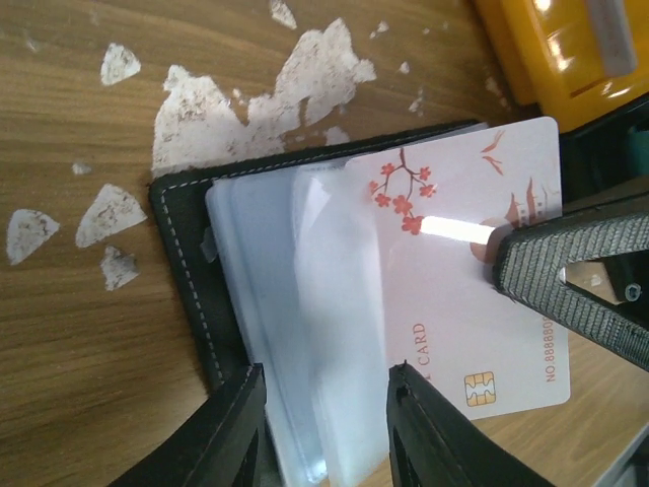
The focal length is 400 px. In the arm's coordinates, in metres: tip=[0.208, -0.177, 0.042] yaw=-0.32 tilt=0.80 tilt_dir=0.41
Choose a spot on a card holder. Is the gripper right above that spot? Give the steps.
Card holder: pixel (176, 195)
Going straight down, the gripper lands at: (282, 373)
Gap right in the image ~ -0.026 m
Gap up in the image ~ 0.048 m
Image right, in the arm's axes = (cos(yaw), sin(yaw)) = (cos(-0.32), sin(-0.32)) = (0.949, -0.315)
Image up, in the arm's axes = (-sin(yaw), cos(yaw)) = (0.315, 0.949)
Move = gap right * image right + gap up * image up = -0.026 * (0.949, -0.315) + 0.048 * (0.315, 0.949) = (-0.010, 0.054) m
Goal = tip + move = (0.208, -0.177) + (-0.010, 0.054) = (0.198, -0.123) m
Length of the move = sqrt((-0.010)**2 + 0.054**2) = 0.055 m
Lined up (within 0.02 m)? 0.055 >= 0.02, so no
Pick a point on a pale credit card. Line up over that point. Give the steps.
Pale credit card: pixel (440, 195)
Going straight down, the gripper lands at: (282, 373)
Gap right in the image ~ 0.028 m
Gap up in the image ~ 0.047 m
Image right, in the arm's axes = (cos(yaw), sin(yaw)) = (cos(-0.32), sin(-0.32)) = (0.949, -0.315)
Image up, in the arm's axes = (-sin(yaw), cos(yaw)) = (0.315, 0.949)
Move = gap right * image right + gap up * image up = 0.028 * (0.949, -0.315) + 0.047 * (0.315, 0.949) = (0.041, 0.036) m
Goal = tip + move = (0.208, -0.177) + (0.041, 0.036) = (0.249, -0.141) m
Length of the move = sqrt(0.041**2 + 0.036**2) = 0.055 m
Lined up to begin with (within 0.02 m)? 0.055 >= 0.02, so no
